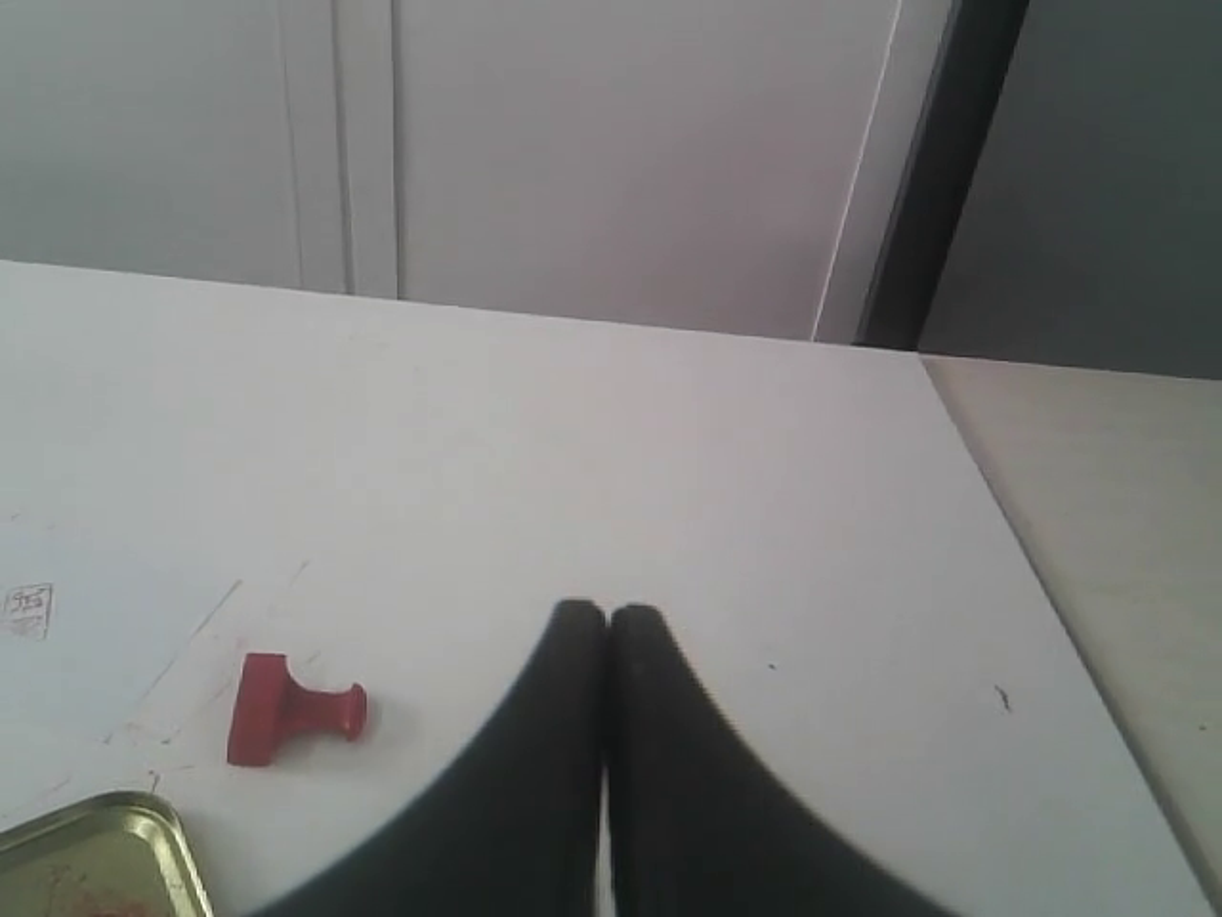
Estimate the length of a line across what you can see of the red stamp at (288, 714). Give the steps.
Real size ≈ 5.3 cm
Opposite edges: (236, 705), (363, 729)
Size in pixels = √((363 - 236)² + (729 - 705)²) = 129 px
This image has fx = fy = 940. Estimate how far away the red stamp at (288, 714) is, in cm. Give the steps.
Depth = focal length · real size / size in pixels = 940 · 5.3 / 129 = 38.6 cm
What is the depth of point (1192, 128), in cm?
82.8
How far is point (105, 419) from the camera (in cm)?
58.5
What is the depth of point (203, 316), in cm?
70.4
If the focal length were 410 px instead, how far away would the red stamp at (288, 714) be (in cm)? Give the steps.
Depth = focal length · real size / size in pixels = 410 · 5.3 / 129 = 16.8 cm
